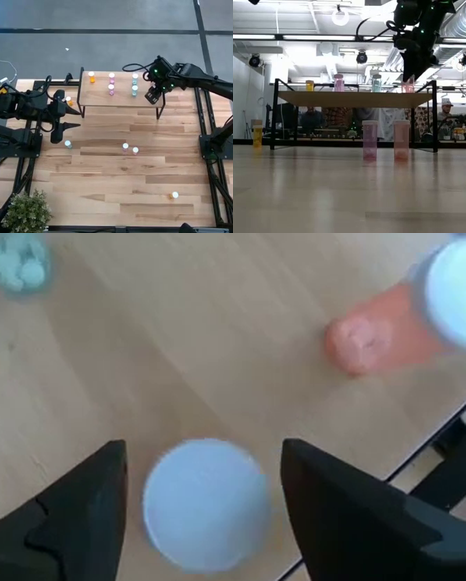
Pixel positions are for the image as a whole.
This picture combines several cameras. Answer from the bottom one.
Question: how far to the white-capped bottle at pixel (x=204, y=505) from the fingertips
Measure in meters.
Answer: ~0.020 m

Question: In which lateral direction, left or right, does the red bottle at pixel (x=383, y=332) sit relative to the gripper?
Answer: right

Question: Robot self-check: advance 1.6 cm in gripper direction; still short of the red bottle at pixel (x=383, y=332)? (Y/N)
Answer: Y

